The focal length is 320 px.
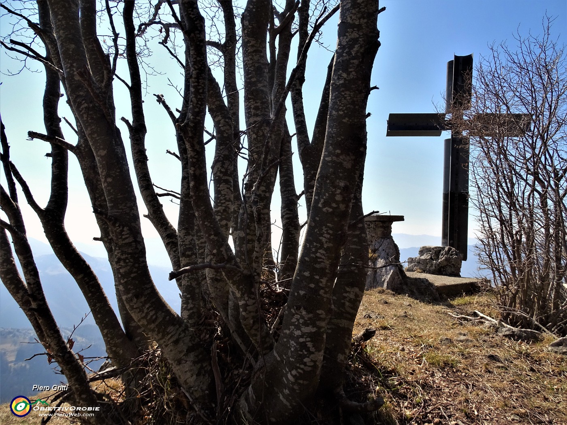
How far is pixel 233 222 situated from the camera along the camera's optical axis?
2.67 m

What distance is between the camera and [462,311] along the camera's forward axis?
532cm

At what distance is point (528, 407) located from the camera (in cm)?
258

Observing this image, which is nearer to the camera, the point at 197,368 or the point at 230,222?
the point at 197,368

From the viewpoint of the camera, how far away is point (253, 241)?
7.68 feet

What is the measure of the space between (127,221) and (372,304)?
14.7ft

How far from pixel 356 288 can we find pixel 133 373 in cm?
202

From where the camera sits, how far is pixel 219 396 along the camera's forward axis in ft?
7.22

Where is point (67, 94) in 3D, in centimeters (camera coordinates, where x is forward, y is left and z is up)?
(288, 196, 107)

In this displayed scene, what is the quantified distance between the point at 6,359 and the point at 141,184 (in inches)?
1727

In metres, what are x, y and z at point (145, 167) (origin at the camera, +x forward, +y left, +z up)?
(3.07, 1.34, 0.44)

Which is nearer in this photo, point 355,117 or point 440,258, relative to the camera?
point 355,117

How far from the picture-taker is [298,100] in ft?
11.5

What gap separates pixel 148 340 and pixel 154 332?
103cm

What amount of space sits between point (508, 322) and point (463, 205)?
3.50 m

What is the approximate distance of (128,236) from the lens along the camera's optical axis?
2.30 metres

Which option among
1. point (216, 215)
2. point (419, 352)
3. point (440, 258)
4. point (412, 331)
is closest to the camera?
point (216, 215)

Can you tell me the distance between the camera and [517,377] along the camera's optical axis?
9.93 ft

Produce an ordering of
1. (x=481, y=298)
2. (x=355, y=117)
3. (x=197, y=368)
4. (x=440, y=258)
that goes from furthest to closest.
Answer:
(x=440, y=258) → (x=481, y=298) → (x=197, y=368) → (x=355, y=117)

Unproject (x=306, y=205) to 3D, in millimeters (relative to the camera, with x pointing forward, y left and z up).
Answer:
(2770, -203, 62)

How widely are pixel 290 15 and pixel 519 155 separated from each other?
3.71m

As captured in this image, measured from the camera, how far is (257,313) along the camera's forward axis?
218cm

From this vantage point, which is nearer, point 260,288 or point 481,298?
point 260,288
